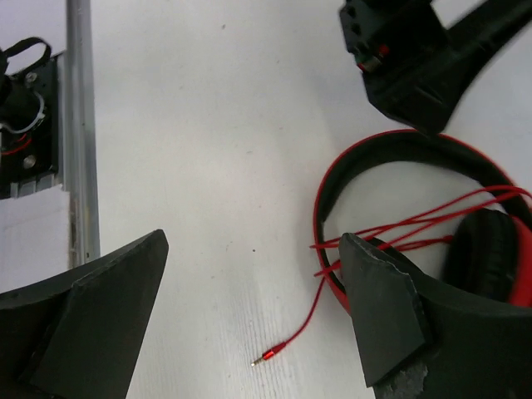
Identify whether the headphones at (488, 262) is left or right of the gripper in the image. Right, that's it.
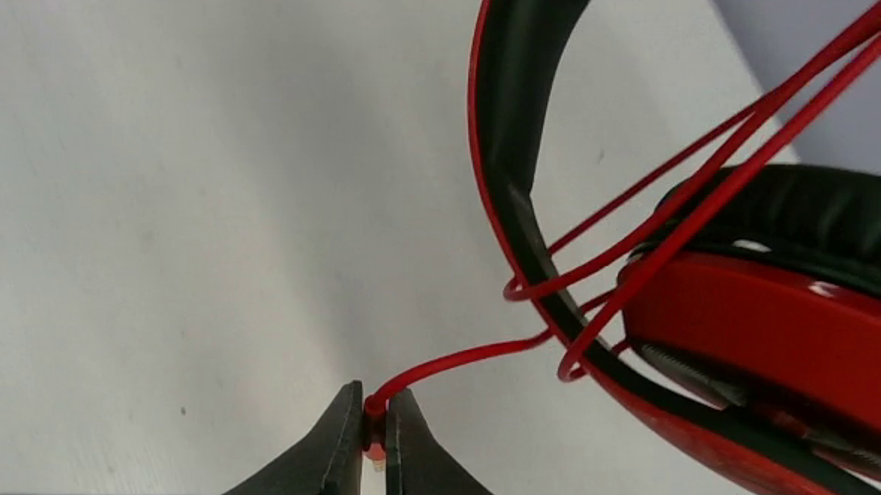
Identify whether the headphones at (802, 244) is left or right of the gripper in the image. Right, that's it.
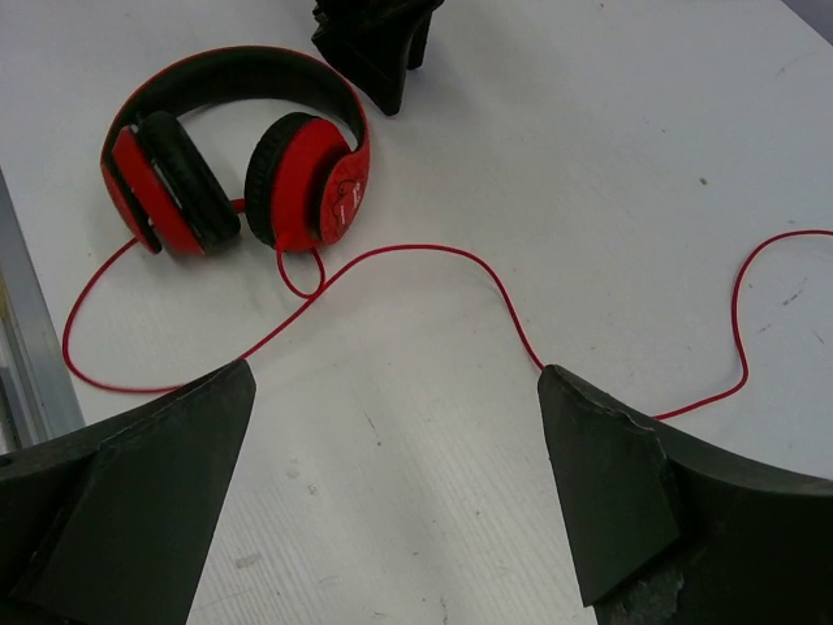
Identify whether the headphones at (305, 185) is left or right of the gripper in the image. Left, that's it.
